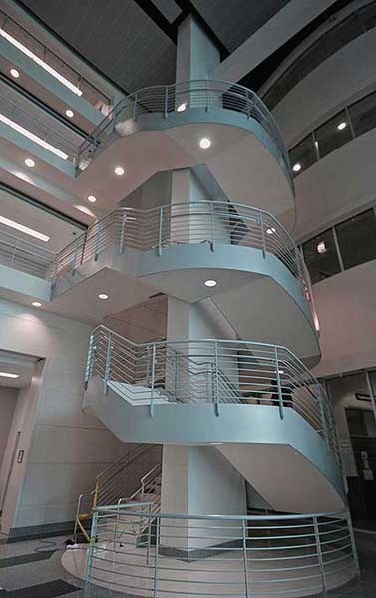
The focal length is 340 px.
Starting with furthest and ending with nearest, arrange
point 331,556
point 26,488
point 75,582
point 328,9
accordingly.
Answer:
1. point 328,9
2. point 26,488
3. point 331,556
4. point 75,582

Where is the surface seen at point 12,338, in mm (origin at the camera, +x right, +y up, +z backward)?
(-3694, -829, -7238)

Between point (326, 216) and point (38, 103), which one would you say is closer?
point (326, 216)

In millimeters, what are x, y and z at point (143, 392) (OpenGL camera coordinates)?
(-660, -1371, -5055)

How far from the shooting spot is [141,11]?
9938 millimetres

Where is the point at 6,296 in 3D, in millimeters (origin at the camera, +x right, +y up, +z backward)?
(-3802, 52, -7203)

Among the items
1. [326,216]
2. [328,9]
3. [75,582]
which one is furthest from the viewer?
[328,9]

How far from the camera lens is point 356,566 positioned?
4562 mm

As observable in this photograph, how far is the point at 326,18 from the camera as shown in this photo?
9.80 meters

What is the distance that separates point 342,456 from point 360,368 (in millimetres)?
1715

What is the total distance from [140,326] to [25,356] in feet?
9.74

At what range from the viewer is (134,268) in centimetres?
588

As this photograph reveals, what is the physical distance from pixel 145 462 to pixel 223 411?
5503 mm

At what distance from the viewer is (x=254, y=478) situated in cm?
518

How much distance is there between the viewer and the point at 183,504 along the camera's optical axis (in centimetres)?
507

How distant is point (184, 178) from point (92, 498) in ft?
24.0

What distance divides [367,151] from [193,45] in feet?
18.1

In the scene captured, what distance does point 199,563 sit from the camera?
15.6 ft

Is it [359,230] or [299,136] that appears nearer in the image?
[359,230]

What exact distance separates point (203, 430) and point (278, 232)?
14.9ft

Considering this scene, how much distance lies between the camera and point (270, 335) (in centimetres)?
675

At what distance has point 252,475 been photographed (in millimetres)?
5133

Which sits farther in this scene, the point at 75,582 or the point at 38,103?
the point at 38,103
